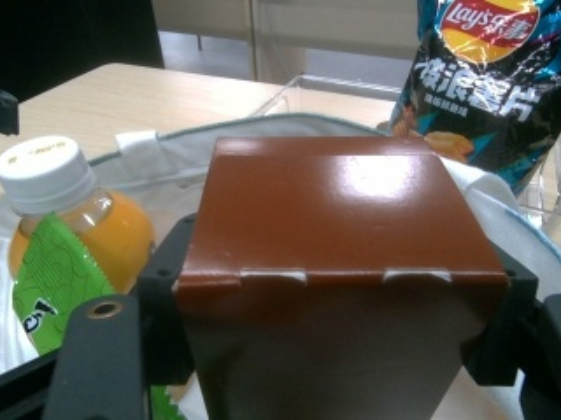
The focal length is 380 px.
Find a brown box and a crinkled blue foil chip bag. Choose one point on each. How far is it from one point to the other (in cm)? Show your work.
Brown box: at (342, 284), depth ≈ 6.4 cm
Crinkled blue foil chip bag: at (512, 55), depth ≈ 26.2 cm
Gap across the image ≈ 19.2 cm
Depth gap = 26.2 − 6.4 = 19.8 cm
Distance = √(gap across the image² + depth gap²) = √(19.2² + 19.8²) = 27.6 cm
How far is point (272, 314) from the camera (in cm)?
6.8
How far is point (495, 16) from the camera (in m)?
0.266
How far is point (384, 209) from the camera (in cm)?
7.8
